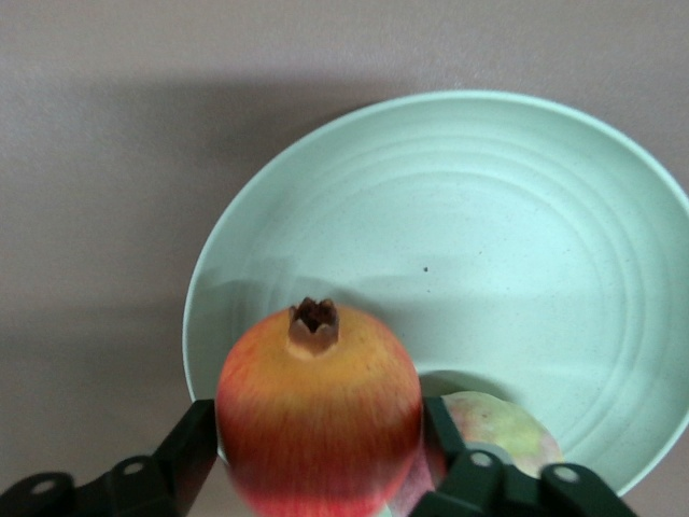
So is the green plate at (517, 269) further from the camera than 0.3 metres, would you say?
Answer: nope
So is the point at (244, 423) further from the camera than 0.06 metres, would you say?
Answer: yep
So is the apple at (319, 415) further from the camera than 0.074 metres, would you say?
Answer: yep
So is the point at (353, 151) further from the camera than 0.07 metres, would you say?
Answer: yep
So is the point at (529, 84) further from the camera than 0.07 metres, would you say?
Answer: yep
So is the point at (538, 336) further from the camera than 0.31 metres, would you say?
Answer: nope
